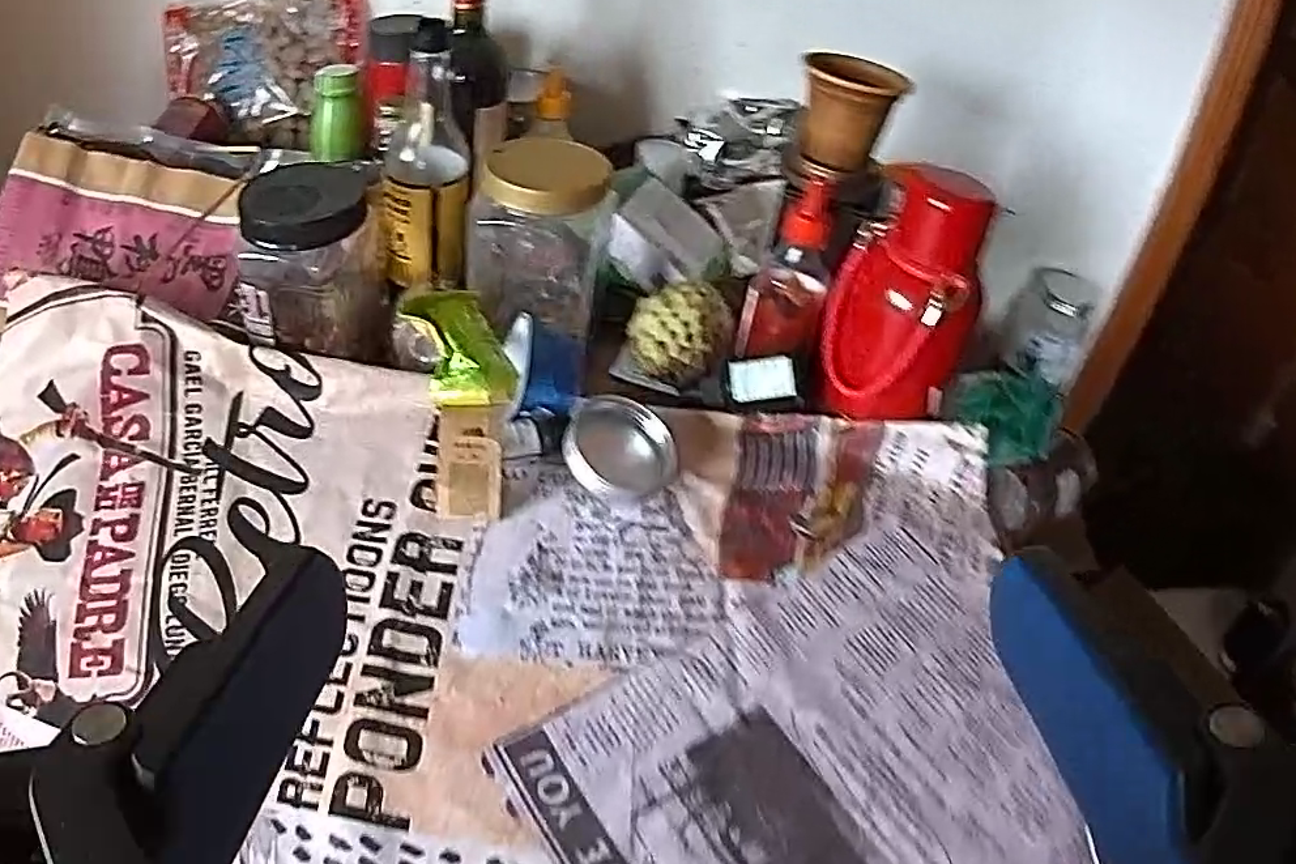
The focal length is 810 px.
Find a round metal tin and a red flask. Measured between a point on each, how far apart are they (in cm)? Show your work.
Round metal tin: pixel (622, 447), depth ≈ 53.2 cm
Red flask: pixel (909, 288), depth ≈ 51.9 cm
Gap across the image ≈ 21.9 cm
Depth gap = 53.2 - 51.9 = 1.3 cm
Distance = sqrt(gap across the image^2 + depth gap^2) = sqrt(21.9^2 + 1.3^2) = 21.9 cm
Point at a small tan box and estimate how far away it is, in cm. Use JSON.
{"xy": [468, 464], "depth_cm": 48.4}
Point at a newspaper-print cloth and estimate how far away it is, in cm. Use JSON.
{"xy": [798, 732], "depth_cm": 39.6}
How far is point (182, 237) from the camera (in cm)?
55.9
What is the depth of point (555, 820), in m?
0.339
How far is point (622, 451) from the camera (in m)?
0.530
